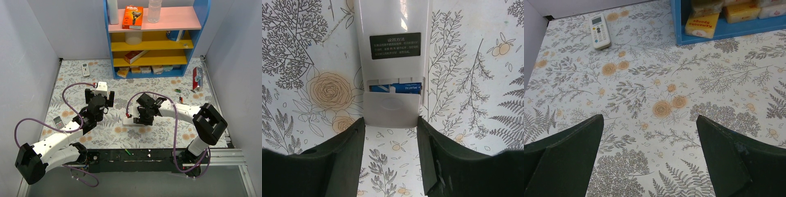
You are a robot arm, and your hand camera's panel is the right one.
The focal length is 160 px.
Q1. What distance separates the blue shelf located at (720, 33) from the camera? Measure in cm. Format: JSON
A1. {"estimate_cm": 39.4}

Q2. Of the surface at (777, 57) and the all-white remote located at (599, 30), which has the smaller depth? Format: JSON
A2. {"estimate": "surface at (777, 57)"}

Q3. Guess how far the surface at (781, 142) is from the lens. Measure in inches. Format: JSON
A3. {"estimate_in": 11.2}

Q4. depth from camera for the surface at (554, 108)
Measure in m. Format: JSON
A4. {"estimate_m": 0.400}

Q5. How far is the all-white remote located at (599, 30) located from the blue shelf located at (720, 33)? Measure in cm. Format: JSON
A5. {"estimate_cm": 32.7}

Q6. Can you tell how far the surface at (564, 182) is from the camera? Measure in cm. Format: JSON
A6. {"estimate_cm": 8.5}

